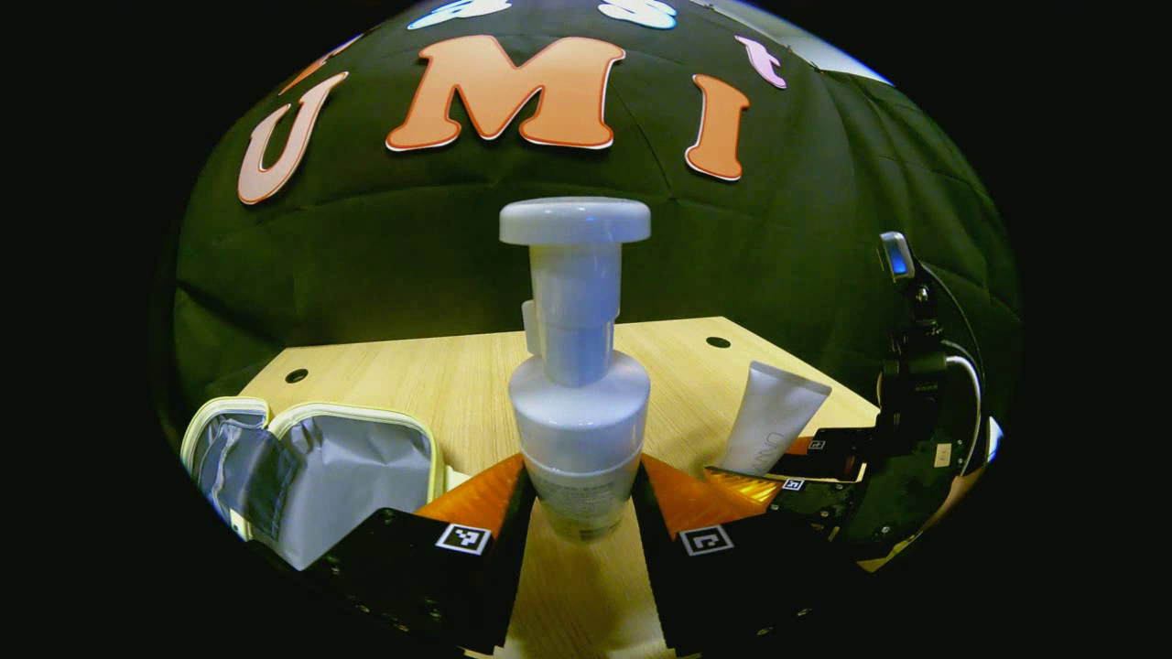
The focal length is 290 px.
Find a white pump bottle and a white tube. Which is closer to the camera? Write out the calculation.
White pump bottle: pixel (580, 385), depth ≈ 8.9 cm
White tube: pixel (783, 399), depth ≈ 15.6 cm
Depths: 8.9 < 15.6
Closer: white pump bottle
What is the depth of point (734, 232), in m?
0.593
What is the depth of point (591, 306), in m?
0.076
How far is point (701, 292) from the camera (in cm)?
67.0
